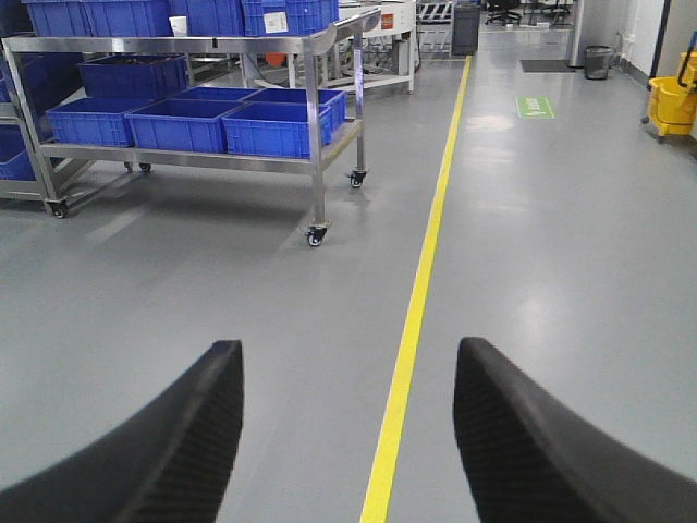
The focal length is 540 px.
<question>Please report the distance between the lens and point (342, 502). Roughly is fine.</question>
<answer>1.11 metres</answer>
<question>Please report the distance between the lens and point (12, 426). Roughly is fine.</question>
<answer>1.33 metres</answer>
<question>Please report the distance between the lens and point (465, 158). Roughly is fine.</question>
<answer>3.53 metres</answer>
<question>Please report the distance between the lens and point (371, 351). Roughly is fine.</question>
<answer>1.55 metres</answer>
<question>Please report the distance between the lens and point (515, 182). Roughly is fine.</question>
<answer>3.14 metres</answer>
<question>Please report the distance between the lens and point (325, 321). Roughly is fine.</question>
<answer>1.70 metres</answer>
